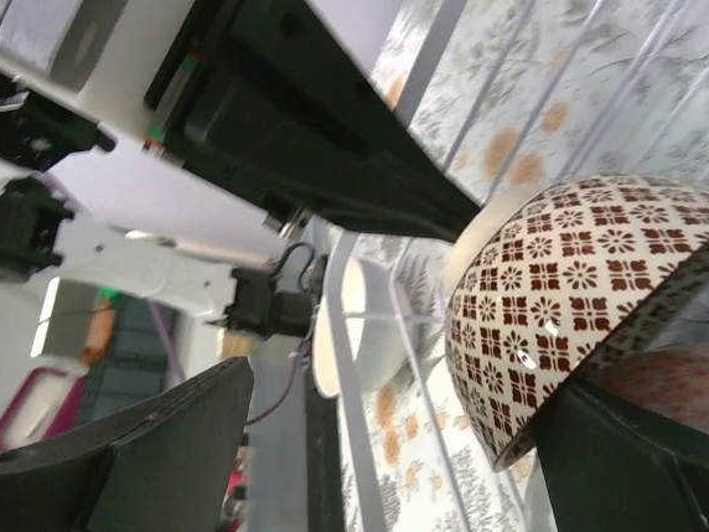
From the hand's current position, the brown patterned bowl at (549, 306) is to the right.
